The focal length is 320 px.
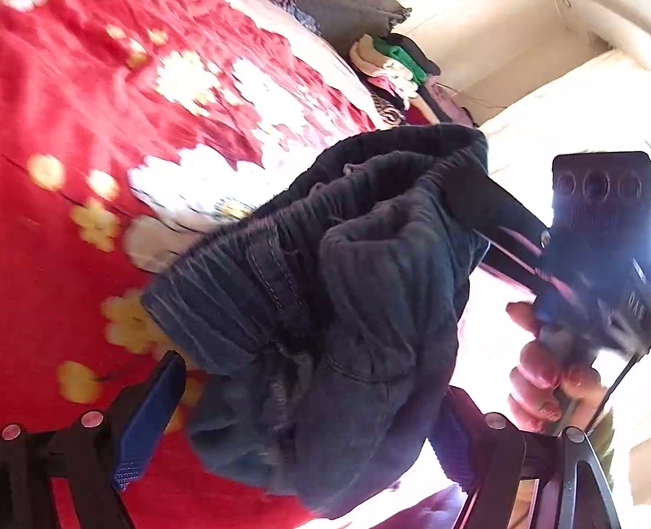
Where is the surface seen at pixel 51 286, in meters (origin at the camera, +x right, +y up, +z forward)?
(-0.104, -0.008, 0.087)

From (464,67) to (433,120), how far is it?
0.955 meters

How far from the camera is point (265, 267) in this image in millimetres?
106

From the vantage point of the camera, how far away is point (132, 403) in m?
0.070

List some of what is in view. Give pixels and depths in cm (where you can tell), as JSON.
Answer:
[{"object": "bed", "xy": [293, 76]}, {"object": "red flowered bedspread", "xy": [12, 256]}, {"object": "blue denim pants", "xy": [344, 281], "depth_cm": 8.6}]

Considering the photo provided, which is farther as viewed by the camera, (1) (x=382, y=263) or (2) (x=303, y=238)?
(2) (x=303, y=238)

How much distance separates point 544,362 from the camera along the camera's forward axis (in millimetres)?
134

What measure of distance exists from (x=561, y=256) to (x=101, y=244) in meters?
0.182

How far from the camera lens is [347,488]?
89 millimetres

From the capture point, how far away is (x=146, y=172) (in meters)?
0.146

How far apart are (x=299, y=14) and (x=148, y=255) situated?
76.06 inches

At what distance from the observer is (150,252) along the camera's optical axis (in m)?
0.131

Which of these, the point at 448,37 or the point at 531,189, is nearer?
the point at 531,189

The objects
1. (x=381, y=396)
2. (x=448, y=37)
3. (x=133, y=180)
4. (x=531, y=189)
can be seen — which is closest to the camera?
(x=381, y=396)

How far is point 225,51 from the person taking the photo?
0.279 m

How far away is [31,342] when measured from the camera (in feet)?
0.245

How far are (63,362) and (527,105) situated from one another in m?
2.567

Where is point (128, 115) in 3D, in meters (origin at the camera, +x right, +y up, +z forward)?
(-0.121, 0.096, 0.154)
